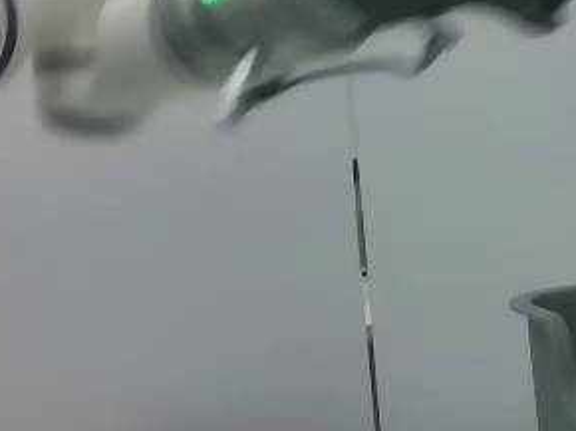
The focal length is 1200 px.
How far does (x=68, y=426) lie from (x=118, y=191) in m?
0.186

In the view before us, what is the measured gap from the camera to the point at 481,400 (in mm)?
958

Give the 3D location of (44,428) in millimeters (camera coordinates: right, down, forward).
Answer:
(-187, 165, 945)

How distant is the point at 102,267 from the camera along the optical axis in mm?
937

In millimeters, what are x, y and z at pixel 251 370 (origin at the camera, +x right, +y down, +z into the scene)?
(-29, 122, 949)

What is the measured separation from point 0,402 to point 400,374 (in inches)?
12.19

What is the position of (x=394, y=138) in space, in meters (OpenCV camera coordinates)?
(0.083, -0.061, 0.939)

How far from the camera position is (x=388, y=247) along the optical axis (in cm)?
94.6

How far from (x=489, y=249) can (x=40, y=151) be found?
0.355 m

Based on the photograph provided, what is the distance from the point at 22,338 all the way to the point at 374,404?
0.278m

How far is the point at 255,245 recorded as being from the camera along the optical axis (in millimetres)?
942

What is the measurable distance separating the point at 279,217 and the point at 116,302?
0.142 meters

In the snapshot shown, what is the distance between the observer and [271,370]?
3.117 ft

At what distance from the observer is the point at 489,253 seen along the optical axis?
3.110 ft

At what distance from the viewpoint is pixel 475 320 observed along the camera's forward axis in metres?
0.952

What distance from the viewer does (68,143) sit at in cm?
92.7

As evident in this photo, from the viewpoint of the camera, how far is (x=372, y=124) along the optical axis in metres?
0.937

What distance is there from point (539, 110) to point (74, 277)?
0.384 m
